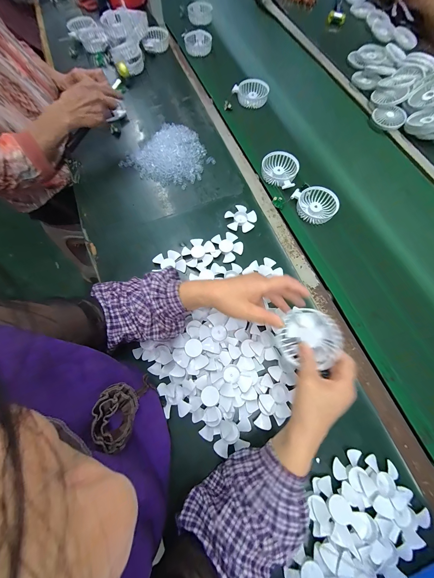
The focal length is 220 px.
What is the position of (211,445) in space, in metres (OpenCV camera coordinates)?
(-0.010, 0.272, 0.381)

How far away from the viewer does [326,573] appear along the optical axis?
12.47 inches

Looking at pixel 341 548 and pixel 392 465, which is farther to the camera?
pixel 392 465

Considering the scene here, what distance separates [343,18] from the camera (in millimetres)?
877

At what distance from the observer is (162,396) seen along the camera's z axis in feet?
1.291

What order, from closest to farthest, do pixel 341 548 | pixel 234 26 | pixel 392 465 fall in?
pixel 341 548
pixel 392 465
pixel 234 26

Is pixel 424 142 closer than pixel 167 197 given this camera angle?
No

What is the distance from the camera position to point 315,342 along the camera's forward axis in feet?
1.088

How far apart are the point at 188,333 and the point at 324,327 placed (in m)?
0.238

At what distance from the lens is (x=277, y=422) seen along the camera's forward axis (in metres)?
0.374

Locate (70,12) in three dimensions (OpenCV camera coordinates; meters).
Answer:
(-0.586, -1.105, 0.880)

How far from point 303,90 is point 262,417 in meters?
0.876

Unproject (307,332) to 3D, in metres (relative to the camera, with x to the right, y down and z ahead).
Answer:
(0.140, 0.067, 0.340)

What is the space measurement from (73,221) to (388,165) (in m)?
1.046

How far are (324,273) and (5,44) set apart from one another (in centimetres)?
111.3

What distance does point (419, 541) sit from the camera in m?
0.329

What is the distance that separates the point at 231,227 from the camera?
517mm

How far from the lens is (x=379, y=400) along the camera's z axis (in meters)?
0.396

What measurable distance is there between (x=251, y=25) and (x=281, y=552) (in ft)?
5.759

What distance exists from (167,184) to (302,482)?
64.3 centimetres

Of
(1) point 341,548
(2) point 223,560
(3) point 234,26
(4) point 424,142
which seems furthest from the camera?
(3) point 234,26

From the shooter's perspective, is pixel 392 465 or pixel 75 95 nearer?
pixel 392 465

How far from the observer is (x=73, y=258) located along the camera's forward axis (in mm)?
1060
